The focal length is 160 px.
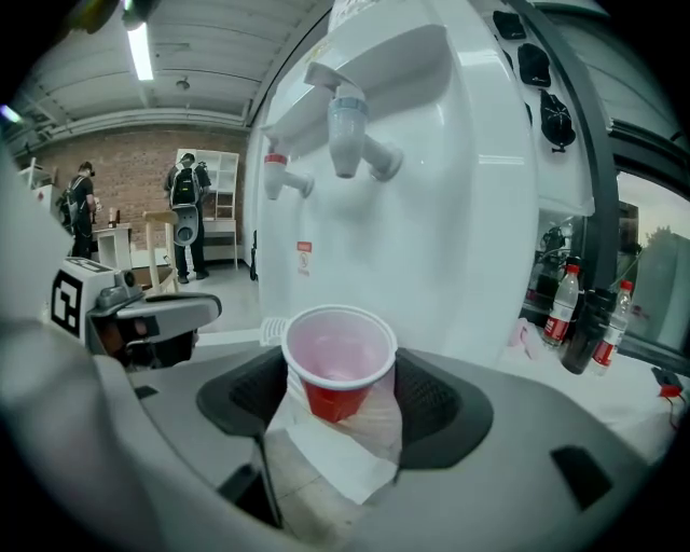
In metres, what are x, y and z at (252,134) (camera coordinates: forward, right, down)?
(1.987, -1.512, -2.239)

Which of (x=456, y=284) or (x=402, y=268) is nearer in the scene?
(x=456, y=284)

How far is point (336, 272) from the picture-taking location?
0.521 feet

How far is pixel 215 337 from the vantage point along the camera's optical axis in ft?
0.81

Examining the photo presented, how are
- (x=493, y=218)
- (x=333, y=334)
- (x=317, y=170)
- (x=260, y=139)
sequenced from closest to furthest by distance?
(x=493, y=218)
(x=333, y=334)
(x=317, y=170)
(x=260, y=139)

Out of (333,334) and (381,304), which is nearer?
(333,334)

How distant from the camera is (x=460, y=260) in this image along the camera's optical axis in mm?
79

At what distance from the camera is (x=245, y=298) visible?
1361 millimetres

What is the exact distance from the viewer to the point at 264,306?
0.25m

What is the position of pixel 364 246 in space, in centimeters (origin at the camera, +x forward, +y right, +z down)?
(13.2, 1.6, -2.0)

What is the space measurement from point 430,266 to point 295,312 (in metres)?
0.19

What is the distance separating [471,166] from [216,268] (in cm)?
301.5

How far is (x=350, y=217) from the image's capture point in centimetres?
14.0

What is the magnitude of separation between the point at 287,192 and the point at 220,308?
17.3 centimetres

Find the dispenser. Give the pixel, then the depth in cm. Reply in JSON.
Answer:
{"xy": [431, 206], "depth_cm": 9.0}

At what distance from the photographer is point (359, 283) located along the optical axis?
5.47 inches

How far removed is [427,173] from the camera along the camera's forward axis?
0.292 feet

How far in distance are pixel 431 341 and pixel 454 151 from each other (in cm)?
11.9

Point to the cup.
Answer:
[336, 378]
